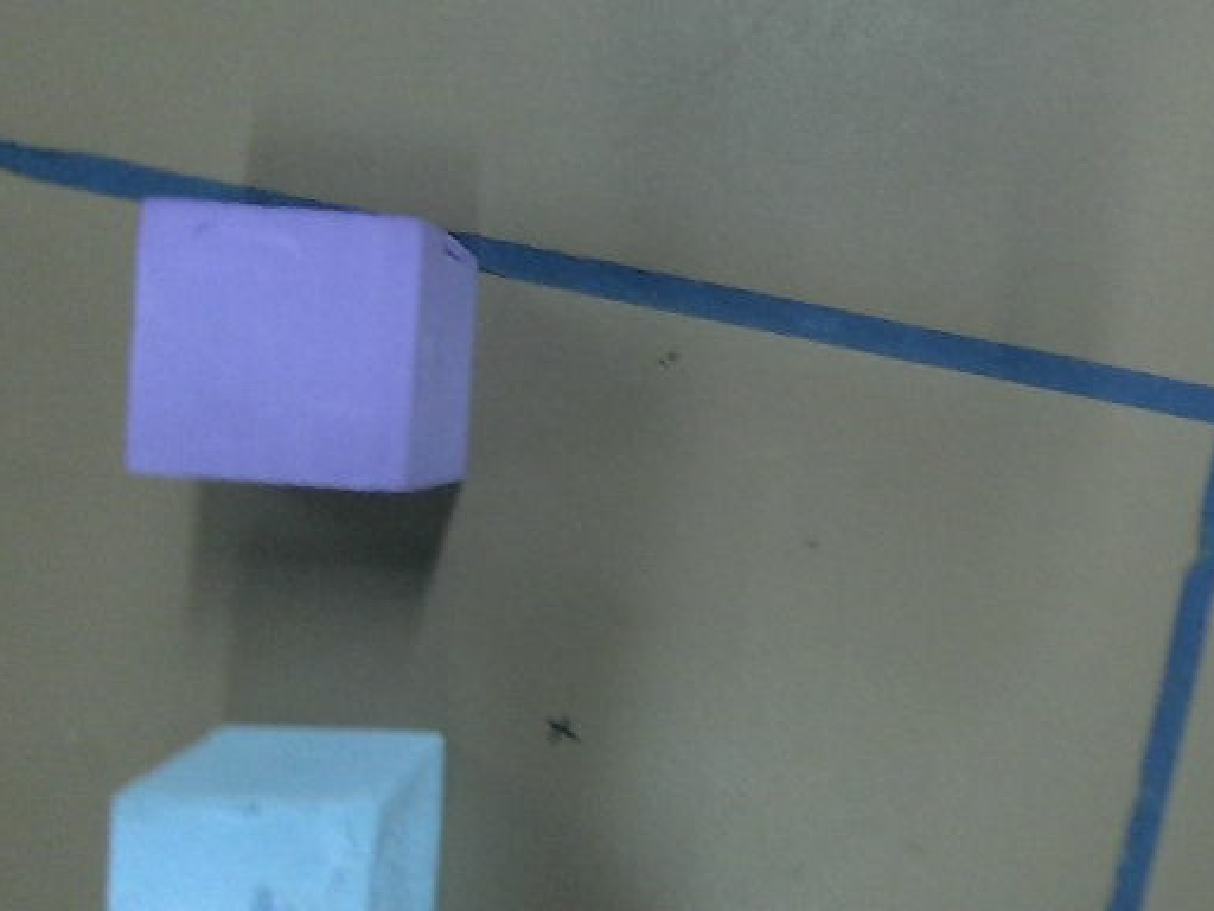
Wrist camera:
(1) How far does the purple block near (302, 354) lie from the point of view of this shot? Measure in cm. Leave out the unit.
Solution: 23.7
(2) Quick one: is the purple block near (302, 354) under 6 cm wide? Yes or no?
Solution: no
